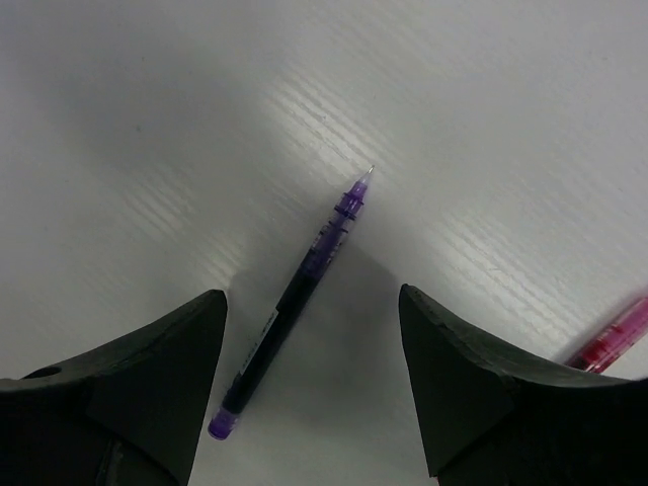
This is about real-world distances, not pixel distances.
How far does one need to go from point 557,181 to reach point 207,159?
0.441ft

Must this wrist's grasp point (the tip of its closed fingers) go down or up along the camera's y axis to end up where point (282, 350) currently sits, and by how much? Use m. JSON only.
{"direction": "down", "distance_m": 0.023}

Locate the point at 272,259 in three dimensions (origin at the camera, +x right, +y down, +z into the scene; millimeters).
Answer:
(-21, 5, 157)

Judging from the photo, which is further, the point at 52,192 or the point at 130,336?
the point at 52,192

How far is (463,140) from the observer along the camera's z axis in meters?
0.15

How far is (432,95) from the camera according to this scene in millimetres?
150

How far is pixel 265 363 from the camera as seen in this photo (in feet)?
0.51

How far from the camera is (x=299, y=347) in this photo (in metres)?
0.16

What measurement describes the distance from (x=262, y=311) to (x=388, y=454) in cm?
7.8

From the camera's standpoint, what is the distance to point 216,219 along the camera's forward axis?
6.15 inches

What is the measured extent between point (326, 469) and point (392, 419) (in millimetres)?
35

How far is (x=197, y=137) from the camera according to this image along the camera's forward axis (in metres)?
0.15

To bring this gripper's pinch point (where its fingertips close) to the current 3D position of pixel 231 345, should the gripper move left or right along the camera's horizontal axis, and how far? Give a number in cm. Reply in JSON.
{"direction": "left", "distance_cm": 3.3}

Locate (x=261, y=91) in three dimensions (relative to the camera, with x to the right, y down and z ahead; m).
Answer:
(-0.024, -0.058, 0.151)

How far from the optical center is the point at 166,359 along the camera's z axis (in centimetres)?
9.3

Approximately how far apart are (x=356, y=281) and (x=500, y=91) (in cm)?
9.0

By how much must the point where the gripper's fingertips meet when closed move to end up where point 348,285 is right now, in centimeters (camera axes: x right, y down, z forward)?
(1.4, -0.4, 0.8)

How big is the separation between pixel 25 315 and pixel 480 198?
0.19 m

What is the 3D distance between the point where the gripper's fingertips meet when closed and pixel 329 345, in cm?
2.4

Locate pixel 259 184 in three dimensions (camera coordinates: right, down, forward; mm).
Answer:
(-26, -24, 154)

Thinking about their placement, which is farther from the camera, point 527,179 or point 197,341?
point 527,179

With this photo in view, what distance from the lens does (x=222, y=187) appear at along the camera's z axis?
15.5 centimetres

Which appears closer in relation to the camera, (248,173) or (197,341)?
(197,341)

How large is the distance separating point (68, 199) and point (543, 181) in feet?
0.61

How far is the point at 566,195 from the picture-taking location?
0.497ft
